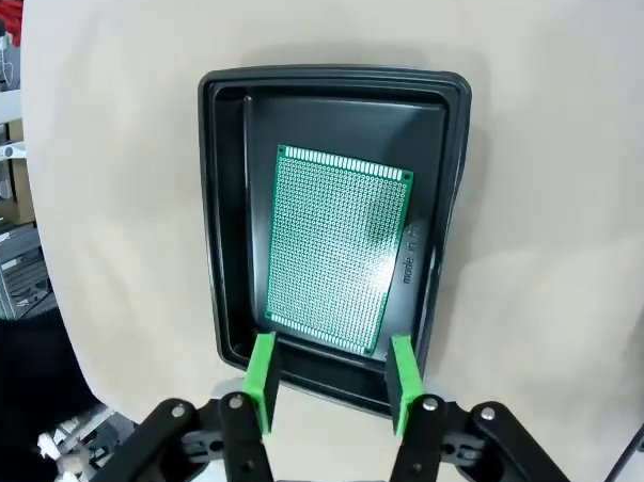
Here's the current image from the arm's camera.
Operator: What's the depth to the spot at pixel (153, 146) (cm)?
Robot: 25.7
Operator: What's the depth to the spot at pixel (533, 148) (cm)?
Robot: 16.4
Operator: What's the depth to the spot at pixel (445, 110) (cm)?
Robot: 17.1
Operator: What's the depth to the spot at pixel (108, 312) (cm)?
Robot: 35.2
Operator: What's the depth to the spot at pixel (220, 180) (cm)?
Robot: 21.2
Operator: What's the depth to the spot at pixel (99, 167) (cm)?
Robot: 28.9
